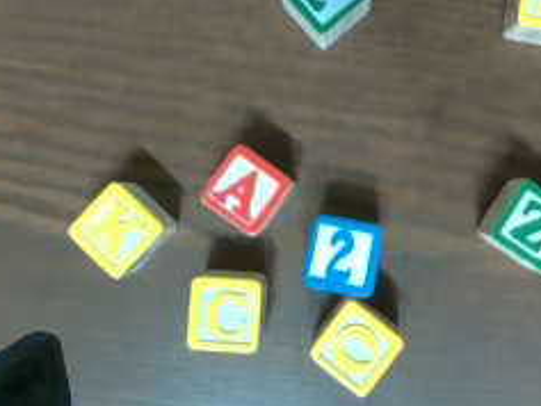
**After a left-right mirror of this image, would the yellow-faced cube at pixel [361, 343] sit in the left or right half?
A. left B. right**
A. left

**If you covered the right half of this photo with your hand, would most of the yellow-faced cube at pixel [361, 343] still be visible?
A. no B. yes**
A. no

